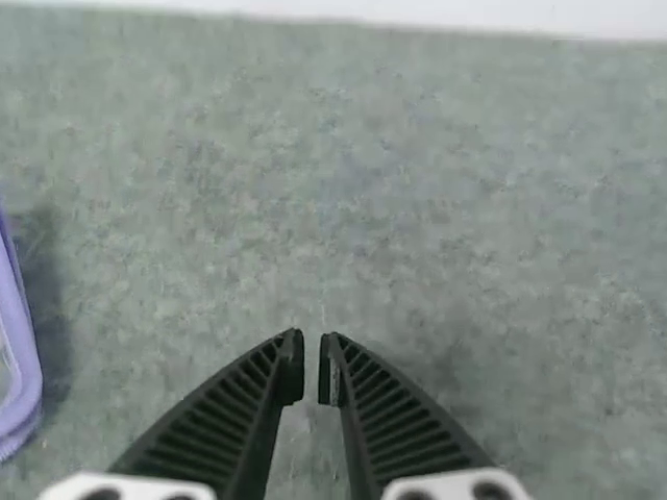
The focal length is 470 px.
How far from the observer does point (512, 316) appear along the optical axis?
26.0cm

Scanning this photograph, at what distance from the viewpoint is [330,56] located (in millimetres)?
400

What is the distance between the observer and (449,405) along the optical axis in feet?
0.734

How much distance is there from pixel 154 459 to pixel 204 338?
0.154 metres

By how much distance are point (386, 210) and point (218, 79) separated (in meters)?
0.175

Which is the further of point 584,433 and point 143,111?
point 143,111

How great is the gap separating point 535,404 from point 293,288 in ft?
0.442

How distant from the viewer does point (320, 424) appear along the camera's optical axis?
0.212 meters

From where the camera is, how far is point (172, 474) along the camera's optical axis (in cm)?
7.8

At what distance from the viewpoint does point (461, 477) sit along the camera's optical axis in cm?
7.5

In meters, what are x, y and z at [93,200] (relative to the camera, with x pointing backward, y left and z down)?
(-0.276, 0.147, -0.029)

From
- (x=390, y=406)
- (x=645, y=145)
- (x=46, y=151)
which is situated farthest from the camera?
(x=645, y=145)

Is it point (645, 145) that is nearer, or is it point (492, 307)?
point (492, 307)

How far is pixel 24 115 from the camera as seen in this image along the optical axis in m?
0.314

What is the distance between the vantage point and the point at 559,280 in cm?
27.9

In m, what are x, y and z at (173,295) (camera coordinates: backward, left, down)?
(-0.244, 0.089, 0.023)

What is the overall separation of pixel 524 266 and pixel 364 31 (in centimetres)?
27.2

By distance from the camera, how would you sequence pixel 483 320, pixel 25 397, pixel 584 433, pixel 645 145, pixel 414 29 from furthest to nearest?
pixel 414 29, pixel 645 145, pixel 483 320, pixel 584 433, pixel 25 397

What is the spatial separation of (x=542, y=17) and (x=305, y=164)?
31.5cm

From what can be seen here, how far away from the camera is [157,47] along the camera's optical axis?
37.9 cm

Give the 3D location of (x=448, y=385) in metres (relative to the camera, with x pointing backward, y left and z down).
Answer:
(-0.230, -0.051, 0.066)

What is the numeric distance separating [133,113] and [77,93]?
0.046m

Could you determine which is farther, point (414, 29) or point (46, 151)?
point (414, 29)
